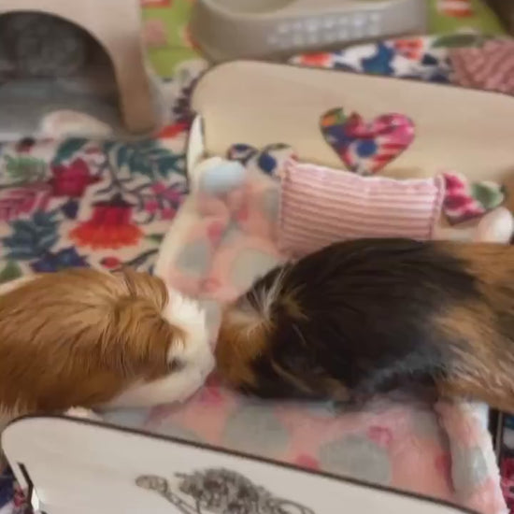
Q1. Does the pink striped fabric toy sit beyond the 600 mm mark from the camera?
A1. yes

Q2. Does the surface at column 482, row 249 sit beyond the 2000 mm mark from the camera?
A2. no

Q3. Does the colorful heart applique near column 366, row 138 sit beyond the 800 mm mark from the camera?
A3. yes

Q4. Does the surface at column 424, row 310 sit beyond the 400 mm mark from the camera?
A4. yes

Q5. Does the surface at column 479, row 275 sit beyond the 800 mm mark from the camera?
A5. yes

